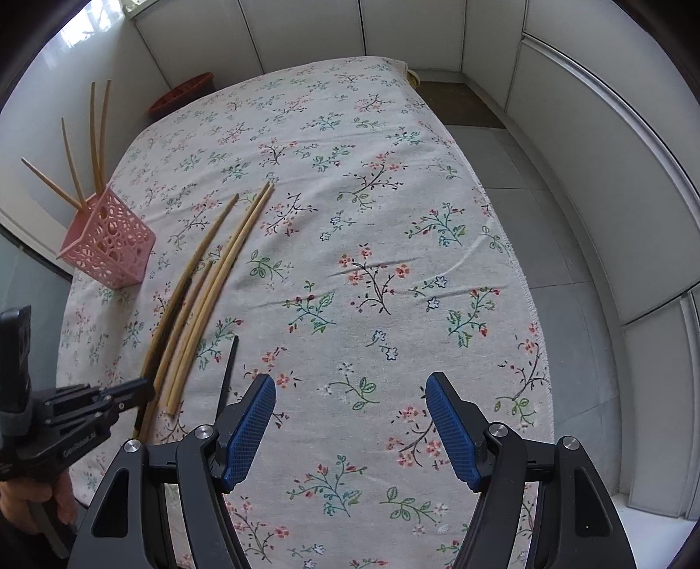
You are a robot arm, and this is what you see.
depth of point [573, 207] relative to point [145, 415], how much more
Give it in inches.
The gap is 11.6 inches.
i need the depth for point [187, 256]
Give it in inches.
I'd estimate 9.4 inches.
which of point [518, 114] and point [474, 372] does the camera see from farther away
It would be point [518, 114].
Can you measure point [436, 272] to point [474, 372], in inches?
I'd say 3.1 inches.
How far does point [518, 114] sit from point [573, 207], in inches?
~13.8 inches
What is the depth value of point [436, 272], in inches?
I'd estimate 7.7 inches.
